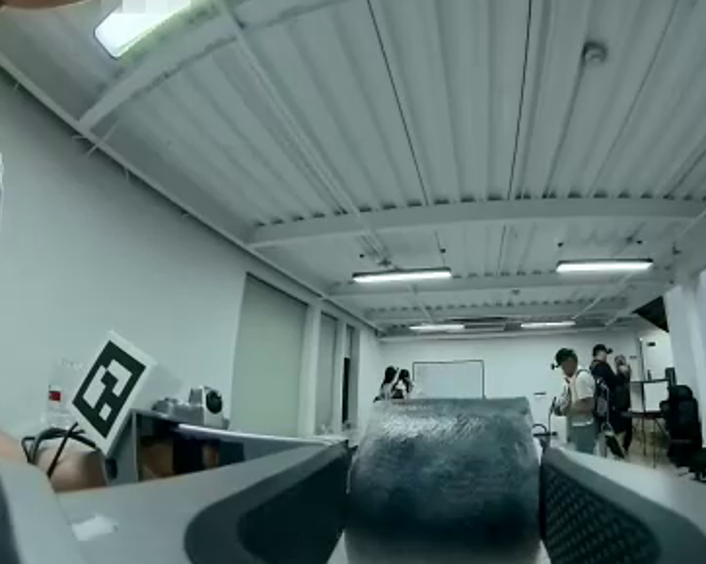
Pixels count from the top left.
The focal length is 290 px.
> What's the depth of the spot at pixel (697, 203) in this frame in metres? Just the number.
1.53
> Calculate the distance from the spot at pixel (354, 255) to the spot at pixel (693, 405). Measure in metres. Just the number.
4.46
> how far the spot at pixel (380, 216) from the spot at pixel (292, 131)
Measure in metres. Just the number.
1.11
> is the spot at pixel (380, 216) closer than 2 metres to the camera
Nope.
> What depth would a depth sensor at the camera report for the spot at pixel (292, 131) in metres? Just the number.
2.07
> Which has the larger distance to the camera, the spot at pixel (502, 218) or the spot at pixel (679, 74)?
spot at pixel (502, 218)
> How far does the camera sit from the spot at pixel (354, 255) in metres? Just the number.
3.90
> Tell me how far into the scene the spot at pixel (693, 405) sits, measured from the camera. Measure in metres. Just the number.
1.54
